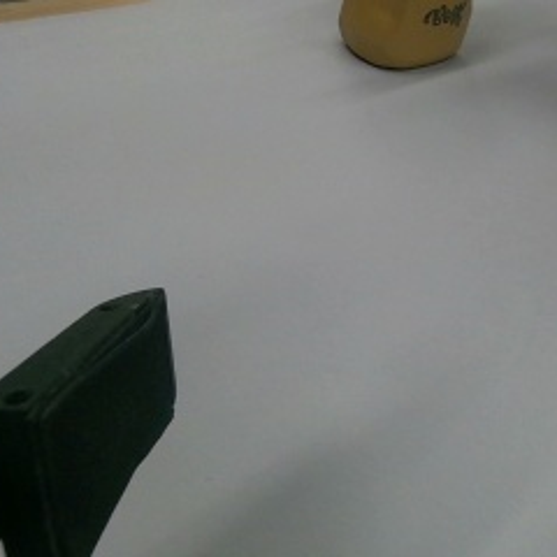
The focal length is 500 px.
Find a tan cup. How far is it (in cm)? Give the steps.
Position in the image: (402, 33)
Opposite edges: (342, 34), (465, 34)
Span in pixels = 465 - 342 = 123 px
Real span: about 7.9 cm
Depth = focal length * real span / span in pixels = 500 * 7.9 / 123 = 32.1 cm
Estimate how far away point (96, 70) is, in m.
0.284
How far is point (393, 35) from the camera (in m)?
0.300
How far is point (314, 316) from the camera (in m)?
0.175
